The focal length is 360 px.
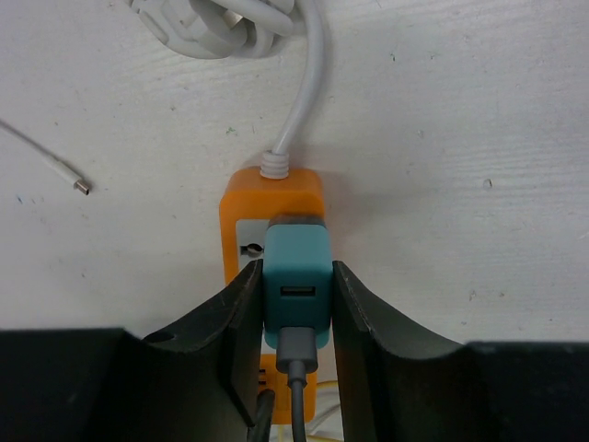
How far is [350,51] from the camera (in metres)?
0.160

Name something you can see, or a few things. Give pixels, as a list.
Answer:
- white cable coil [213,22]
- grey cable [297,367]

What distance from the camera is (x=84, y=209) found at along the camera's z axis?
0.745ft

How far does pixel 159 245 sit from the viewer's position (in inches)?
8.99

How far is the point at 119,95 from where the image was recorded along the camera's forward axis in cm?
19.0

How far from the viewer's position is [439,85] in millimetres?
159

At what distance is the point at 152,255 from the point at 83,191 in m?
0.056

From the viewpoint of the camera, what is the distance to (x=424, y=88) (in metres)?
0.161

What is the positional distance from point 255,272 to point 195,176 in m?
0.092

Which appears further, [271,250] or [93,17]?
[93,17]

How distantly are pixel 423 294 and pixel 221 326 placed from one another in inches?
6.05

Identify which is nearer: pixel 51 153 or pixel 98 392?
pixel 98 392

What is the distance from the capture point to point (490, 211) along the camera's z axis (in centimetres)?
17.9

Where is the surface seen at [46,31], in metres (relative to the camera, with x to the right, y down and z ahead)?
(-0.130, -0.099, 0.182)

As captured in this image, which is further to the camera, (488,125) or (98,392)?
(488,125)

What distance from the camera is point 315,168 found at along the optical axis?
0.613 ft

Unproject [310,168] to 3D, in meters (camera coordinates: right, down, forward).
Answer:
(0.004, -0.030, 0.187)

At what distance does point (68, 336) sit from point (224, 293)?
0.079 metres
